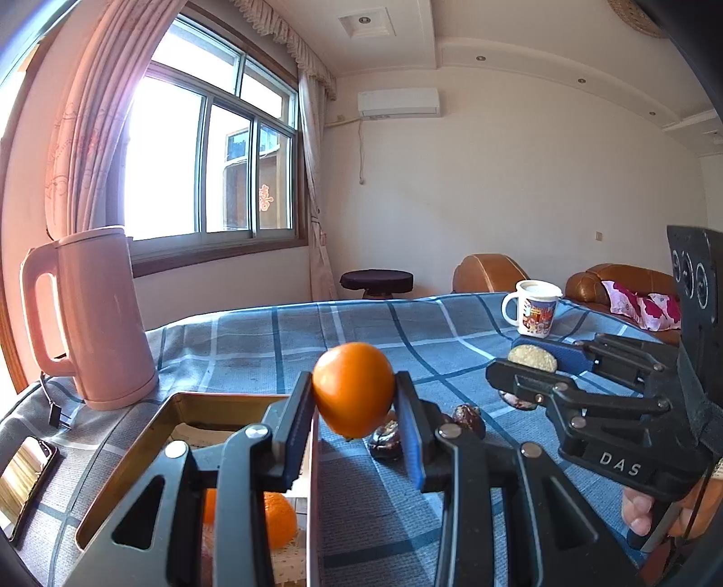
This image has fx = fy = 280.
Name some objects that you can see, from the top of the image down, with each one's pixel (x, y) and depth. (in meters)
pink curtain: [312, 92], 1.861 m
white air conditioner: [399, 103], 2.026 m
brown leather sofa: [487, 272], 1.363 m
dark round stool: [378, 284], 2.125 m
white printed mug: [537, 300], 0.429 m
rectangular gold tray: [232, 412], 0.239 m
dried red date: [467, 416], 0.221 m
dried red date: [384, 444], 0.207 m

